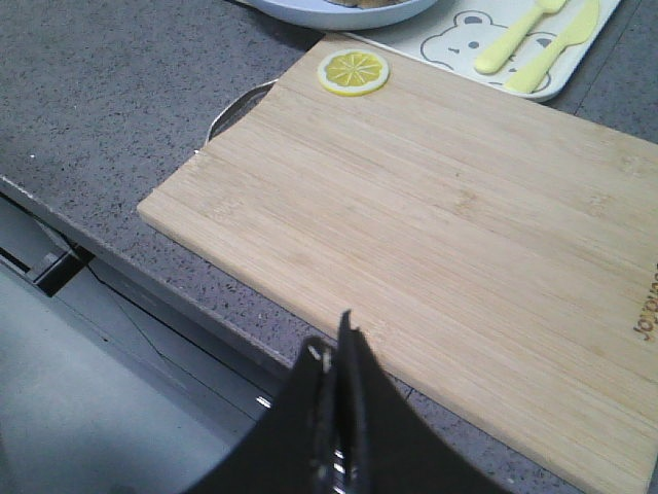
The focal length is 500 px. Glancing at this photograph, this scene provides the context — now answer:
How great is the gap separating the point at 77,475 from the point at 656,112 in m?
1.132

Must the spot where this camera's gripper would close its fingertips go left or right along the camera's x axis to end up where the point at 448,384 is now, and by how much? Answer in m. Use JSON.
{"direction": "right", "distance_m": 0.061}

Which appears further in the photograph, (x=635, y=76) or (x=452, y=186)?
(x=635, y=76)

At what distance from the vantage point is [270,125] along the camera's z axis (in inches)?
15.24

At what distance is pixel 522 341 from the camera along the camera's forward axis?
27.7 cm

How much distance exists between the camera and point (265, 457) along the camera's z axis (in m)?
0.069

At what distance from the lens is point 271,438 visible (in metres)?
0.074

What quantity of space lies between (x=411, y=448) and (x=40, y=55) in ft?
1.749

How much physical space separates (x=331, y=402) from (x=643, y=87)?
0.444 meters

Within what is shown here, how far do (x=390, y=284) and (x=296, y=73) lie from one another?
0.695ft

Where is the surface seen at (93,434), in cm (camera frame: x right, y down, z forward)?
(-48.4, 41.5, 106.2)

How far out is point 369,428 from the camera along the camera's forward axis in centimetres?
7.6

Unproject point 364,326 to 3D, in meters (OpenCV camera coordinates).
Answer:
(0.022, 0.052, 0.287)

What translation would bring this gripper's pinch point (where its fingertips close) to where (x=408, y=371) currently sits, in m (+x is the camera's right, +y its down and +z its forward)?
(0.041, 0.041, 0.155)

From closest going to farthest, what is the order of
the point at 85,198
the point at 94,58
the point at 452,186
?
the point at 452,186, the point at 85,198, the point at 94,58

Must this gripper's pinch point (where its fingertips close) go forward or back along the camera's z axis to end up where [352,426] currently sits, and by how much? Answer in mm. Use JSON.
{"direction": "back", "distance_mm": 36}

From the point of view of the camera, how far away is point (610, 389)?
26.0 centimetres

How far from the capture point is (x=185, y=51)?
0.472 meters

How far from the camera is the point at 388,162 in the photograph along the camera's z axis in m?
0.359

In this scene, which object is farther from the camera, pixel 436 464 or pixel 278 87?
pixel 278 87

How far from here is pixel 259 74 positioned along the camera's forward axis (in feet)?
1.470

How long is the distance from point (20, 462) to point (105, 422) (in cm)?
18.1

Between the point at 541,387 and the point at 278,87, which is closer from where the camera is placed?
the point at 541,387

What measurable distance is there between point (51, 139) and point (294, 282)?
250mm

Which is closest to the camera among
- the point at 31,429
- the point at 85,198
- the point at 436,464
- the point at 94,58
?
the point at 436,464

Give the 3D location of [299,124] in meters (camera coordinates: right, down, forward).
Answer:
(-0.020, -0.085, 0.386)

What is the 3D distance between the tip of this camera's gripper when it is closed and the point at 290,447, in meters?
0.046
